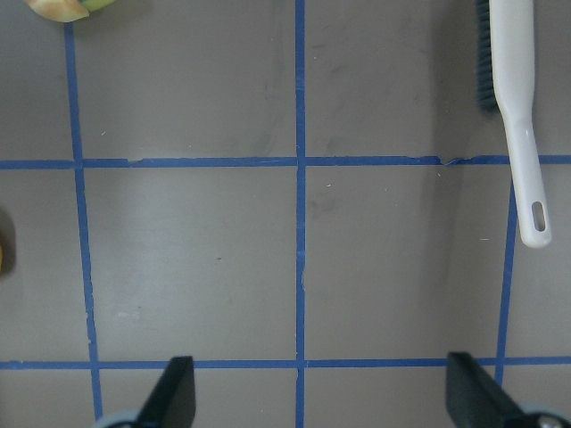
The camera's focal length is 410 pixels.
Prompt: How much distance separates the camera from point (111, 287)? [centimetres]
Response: 48 centimetres.

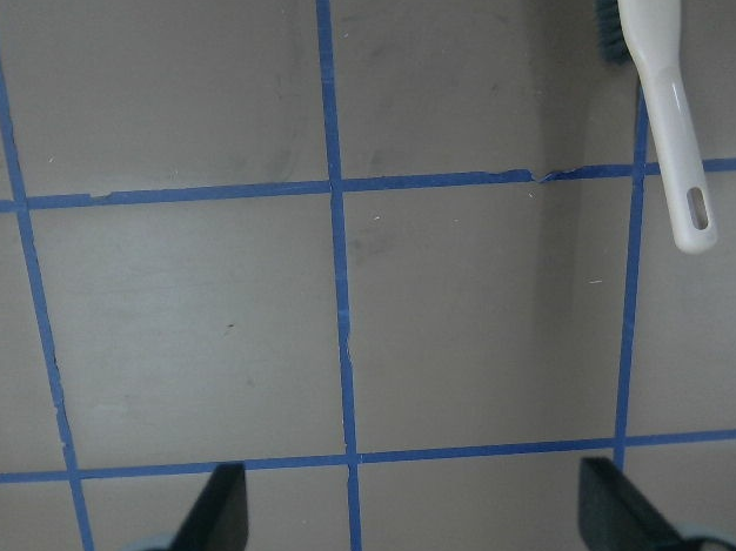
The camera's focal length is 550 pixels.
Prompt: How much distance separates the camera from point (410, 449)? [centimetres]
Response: 48 centimetres.

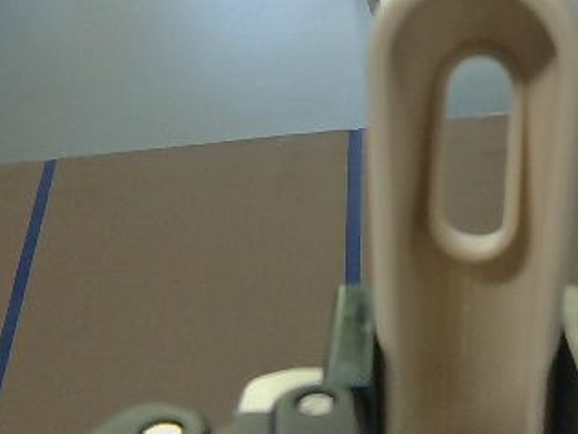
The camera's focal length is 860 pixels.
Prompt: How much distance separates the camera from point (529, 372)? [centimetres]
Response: 14 centimetres.

